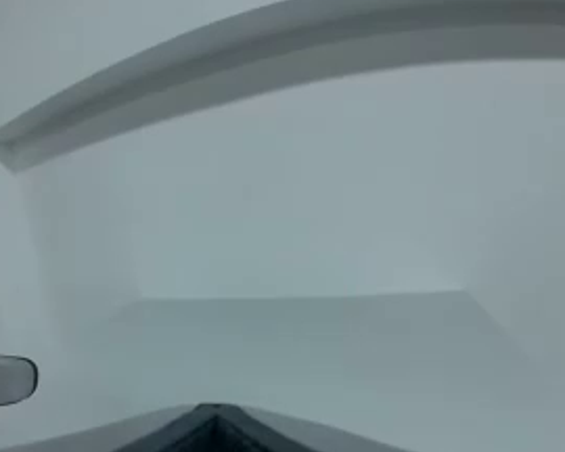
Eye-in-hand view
Can you tell how far the surface at (x=137, y=44) is from the camera? Answer: 0.760 m
How far away does the surface at (x=300, y=174) sit from the point where this was shot? Answer: 0.870 m
Of the surface at (x=145, y=239) and the surface at (x=296, y=350), which lies nearer to the camera? Answer: the surface at (x=296, y=350)
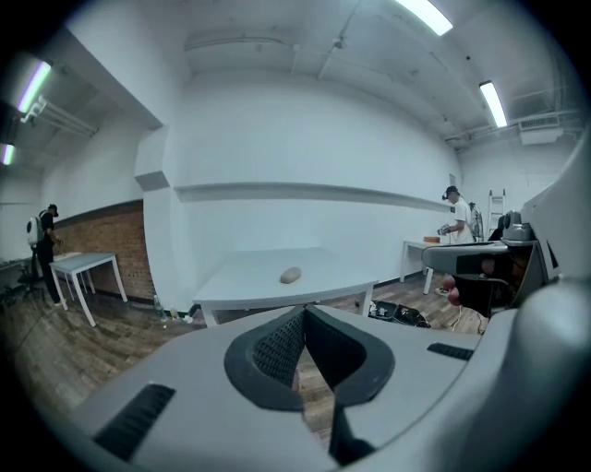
Can you tell how far the surface at (x=376, y=191) is from the camera? Answer: 1.731 m
How far away does the surface at (x=328, y=187) sit from the point where this was shot? Answer: 1.667 m
Of the surface at (x=369, y=182) and the surface at (x=420, y=231), which lies nearer to the camera? Answer: the surface at (x=369, y=182)
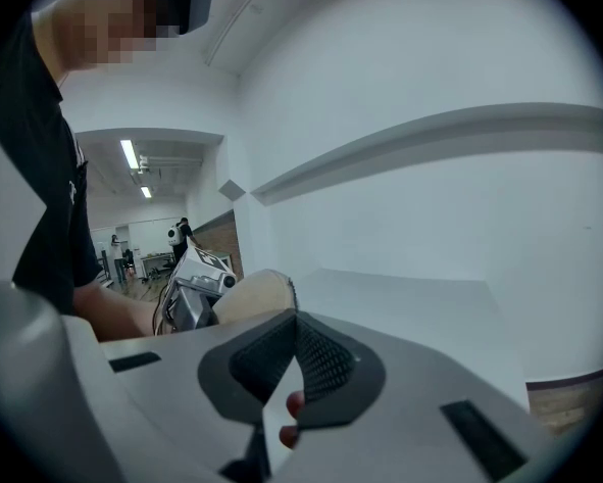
Can you tell how far the surface at (x=308, y=97) is from the camera? Answer: 0.789 m
How far away does the surface at (x=231, y=117) sit from the point where this was shot? Answer: 1.358 m
Of the surface at (x=294, y=277) and the surface at (x=219, y=283), which lies nearer to the camera? Answer: the surface at (x=219, y=283)
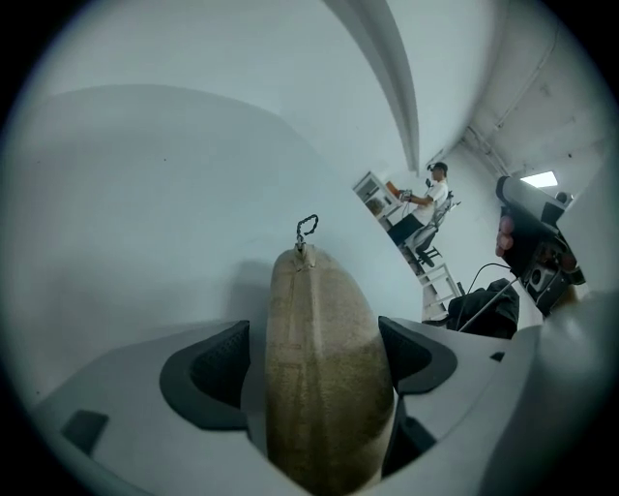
Can you tell how far the surface at (x=346, y=162) is from the camera? Answer: 1.397 m
How far away does the surface at (x=241, y=182) sit from the point where this was shot? Answer: 0.210 m
Of the surface at (x=438, y=273) and the surface at (x=283, y=132), which lies nearer to the camera? Answer: the surface at (x=283, y=132)
